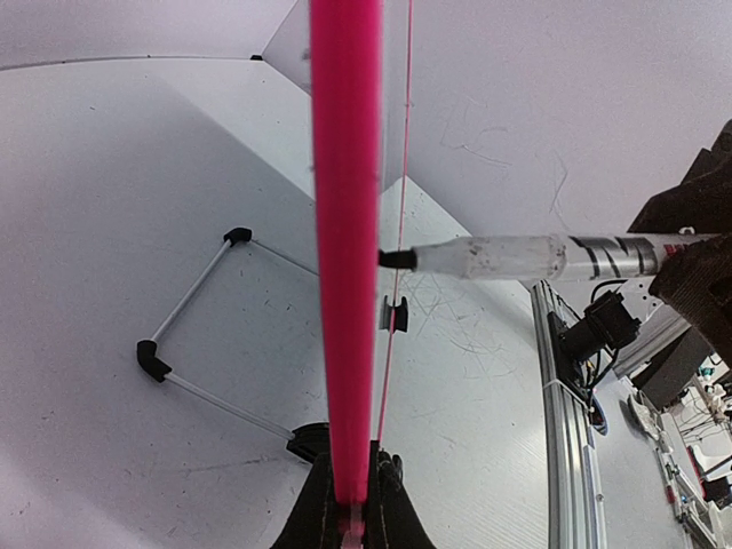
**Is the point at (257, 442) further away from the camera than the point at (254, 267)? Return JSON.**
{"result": false}

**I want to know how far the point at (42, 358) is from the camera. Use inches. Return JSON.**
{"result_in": 6.0}

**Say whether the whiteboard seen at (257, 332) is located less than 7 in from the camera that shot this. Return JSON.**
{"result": false}

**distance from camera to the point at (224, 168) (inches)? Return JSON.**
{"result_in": 14.6}

